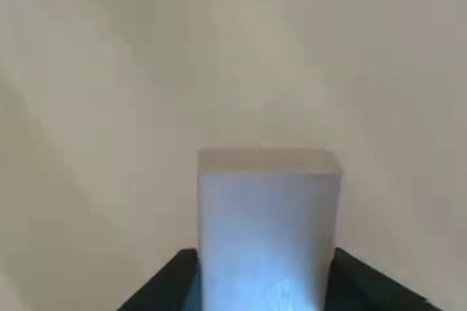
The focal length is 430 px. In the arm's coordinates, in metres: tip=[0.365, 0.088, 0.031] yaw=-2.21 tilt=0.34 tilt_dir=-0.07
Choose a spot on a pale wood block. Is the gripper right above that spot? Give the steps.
Pale wood block: at (270, 246)
Spot straight below the gripper: (259, 272)
Error right in the image ≈ 0.003 m
Error up in the image ≈ 0.010 m
Image right, in the arm's axes = (cos(yaw), sin(yaw)) = (cos(-2.21), sin(-2.21)) = (-0.597, -0.803)
Image up, in the arm's axes = (-sin(yaw), cos(yaw)) = (0.803, -0.597)
Move = error right × image right + error up × image up = 0.003 × (-0.597, -0.803) + 0.010 × (0.803, -0.597) = (0.006, -0.008) m
New position = tip + move = (0.365, 0.088) + (0.006, -0.008) = (0.371, 0.080) m
Length of the move = √(0.006² + (-0.008)²) = 0.010 m
Lined up (within 0.02 m)? 0.010 < 0.02, so yes
